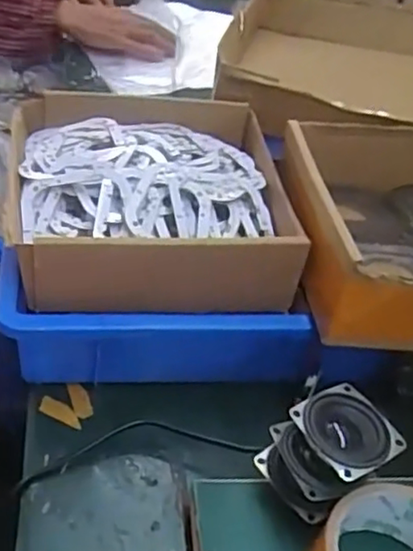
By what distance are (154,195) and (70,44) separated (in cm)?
54.8

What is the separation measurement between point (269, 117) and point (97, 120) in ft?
0.571

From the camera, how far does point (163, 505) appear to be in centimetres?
42.0

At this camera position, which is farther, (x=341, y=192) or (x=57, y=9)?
(x=57, y=9)

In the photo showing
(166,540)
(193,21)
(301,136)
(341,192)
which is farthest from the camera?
(193,21)

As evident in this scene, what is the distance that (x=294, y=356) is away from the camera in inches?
18.84

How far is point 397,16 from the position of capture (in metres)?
0.836

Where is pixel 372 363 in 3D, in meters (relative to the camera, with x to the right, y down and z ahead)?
(0.119, 0.064, 0.482)

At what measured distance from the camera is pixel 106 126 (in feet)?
1.775

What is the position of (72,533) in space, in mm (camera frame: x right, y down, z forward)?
(-84, 161, 395)

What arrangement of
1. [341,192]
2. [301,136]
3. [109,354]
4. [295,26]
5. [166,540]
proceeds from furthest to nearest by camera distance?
[295,26] → [341,192] → [301,136] → [109,354] → [166,540]

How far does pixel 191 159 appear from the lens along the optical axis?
531 mm

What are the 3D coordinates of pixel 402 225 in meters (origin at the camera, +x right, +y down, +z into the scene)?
(0.155, -0.040, 0.536)

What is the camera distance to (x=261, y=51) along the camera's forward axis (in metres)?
0.802

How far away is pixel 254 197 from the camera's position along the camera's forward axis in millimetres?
509

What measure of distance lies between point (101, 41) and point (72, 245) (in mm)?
589

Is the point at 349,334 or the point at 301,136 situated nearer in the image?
the point at 349,334

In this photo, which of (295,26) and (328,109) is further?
(295,26)

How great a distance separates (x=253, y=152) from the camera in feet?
1.887

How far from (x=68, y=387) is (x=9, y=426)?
594 mm

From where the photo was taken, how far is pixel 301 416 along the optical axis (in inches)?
14.92

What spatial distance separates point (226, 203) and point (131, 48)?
0.500 m

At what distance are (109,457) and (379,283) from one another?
0.210 meters
